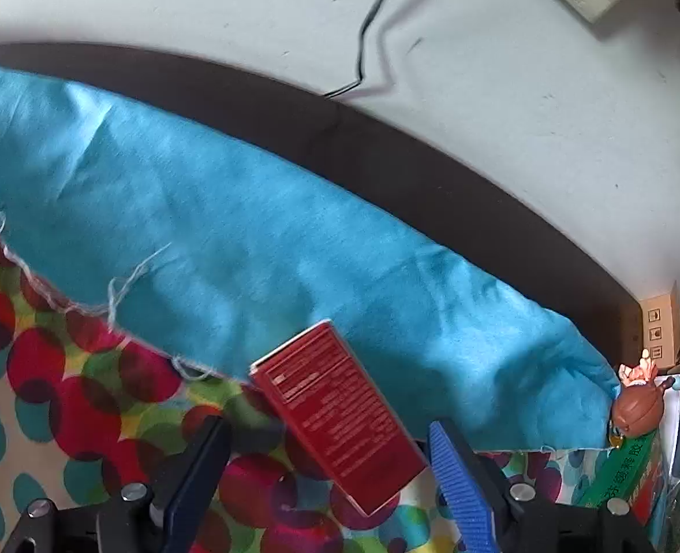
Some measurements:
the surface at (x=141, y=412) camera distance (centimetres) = 10.5
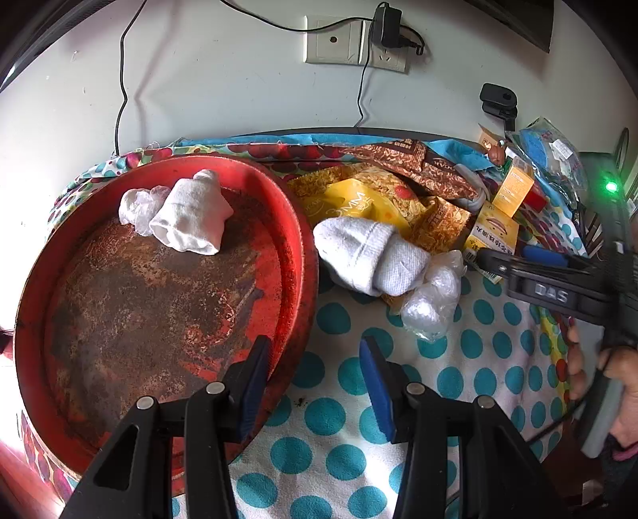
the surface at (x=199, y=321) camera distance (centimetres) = 15.9
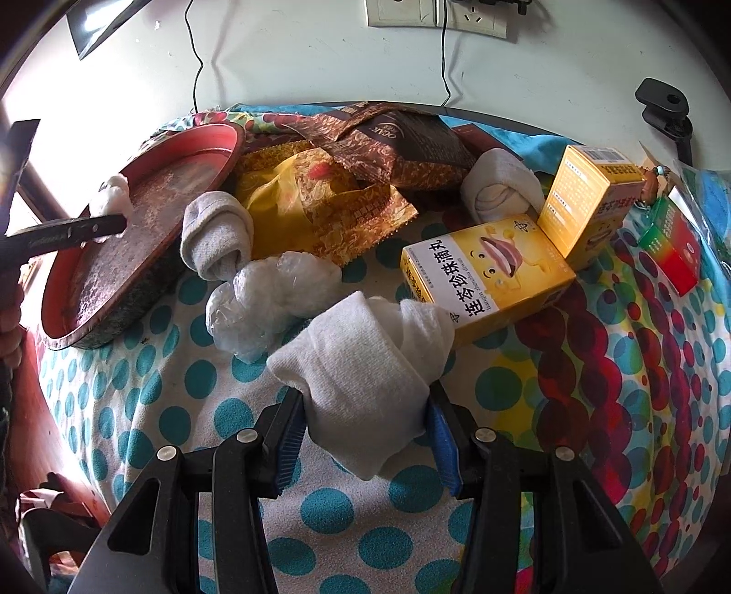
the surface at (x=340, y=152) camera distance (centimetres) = 12.7
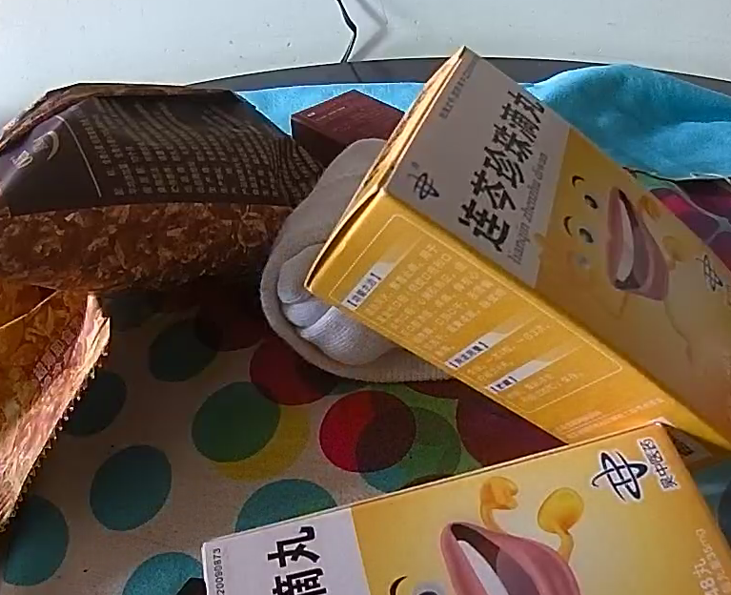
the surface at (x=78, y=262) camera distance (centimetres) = 10.8
